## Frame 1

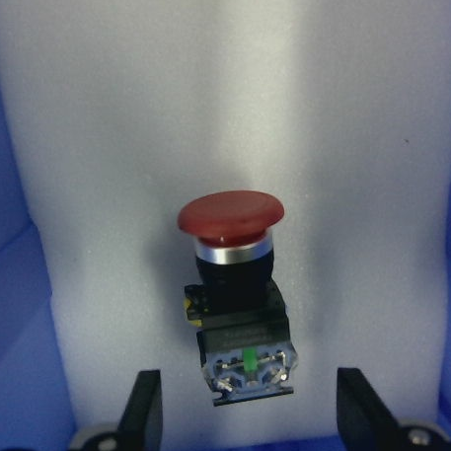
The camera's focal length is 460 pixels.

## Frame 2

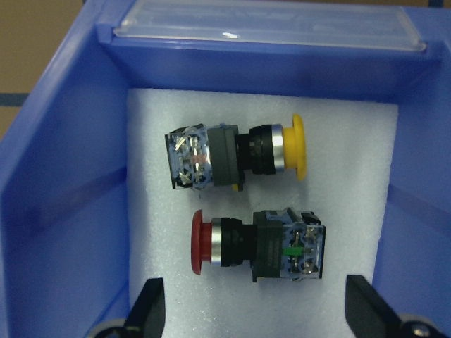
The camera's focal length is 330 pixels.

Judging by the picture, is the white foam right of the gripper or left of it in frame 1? left
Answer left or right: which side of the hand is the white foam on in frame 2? right
